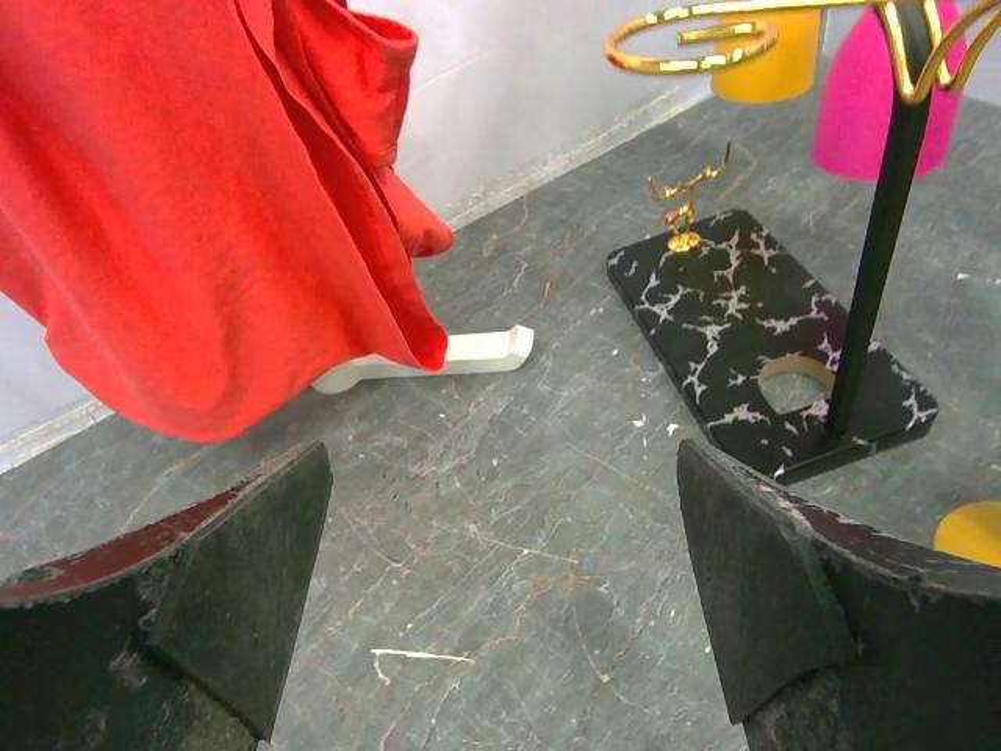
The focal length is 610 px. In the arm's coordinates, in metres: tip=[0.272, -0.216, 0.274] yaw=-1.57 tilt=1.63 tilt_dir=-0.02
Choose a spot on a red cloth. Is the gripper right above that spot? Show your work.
Red cloth: at (213, 230)
Spot straight below the gripper: (604, 723)
Offset right in the picture ≈ -0.175 m
Offset up in the picture ≈ 0.209 m
Picture right, in the arm's axes = (cos(yaw), sin(yaw)) = (cos(-1.57), sin(-1.57)) = (0.001, -1.000)
Picture up, in the arm's axes = (-sin(yaw), cos(yaw)) = (1.000, 0.001)
Move = offset right × picture right + offset up × picture up = -0.175 × (0.001, -1.000) + 0.209 × (1.000, 0.001) = (0.209, 0.175) m
New position = tip + move = (0.272, -0.216) + (0.209, 0.175) = (0.481, -0.041) m
Length of the move = √(0.209² + 0.175²) = 0.273 m
Lined up (within 0.02 m)? 0.273 ≥ 0.02, so no
